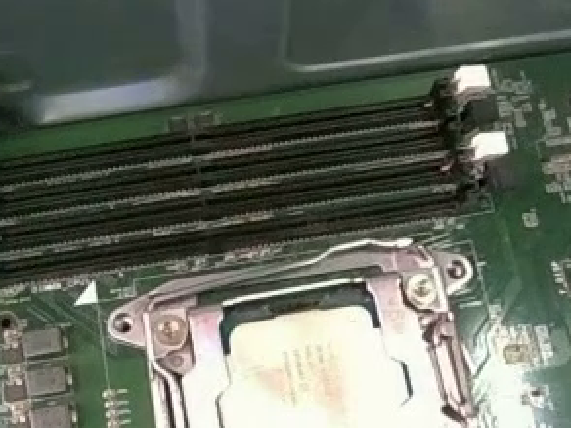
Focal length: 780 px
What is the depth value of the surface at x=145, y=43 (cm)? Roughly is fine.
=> 21 centimeters.
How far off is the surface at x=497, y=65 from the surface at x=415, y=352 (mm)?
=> 96 millimeters.
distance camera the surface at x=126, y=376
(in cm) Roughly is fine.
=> 20 centimeters.
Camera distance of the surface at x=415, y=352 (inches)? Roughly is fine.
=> 8 inches.
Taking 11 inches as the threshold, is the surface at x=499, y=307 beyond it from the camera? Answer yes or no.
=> No.
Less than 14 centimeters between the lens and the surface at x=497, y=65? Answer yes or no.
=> No.
